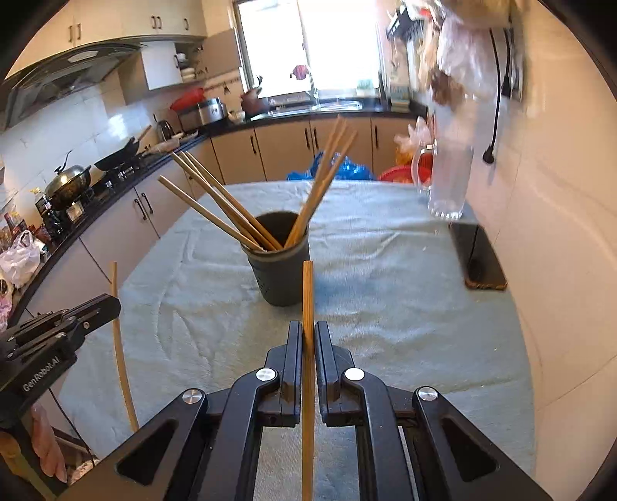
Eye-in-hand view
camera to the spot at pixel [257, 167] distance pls 152.5 centimetres
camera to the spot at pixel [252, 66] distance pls 146.9 centimetres
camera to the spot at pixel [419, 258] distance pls 34.6 centimetres
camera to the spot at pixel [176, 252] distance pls 44.3 centimetres
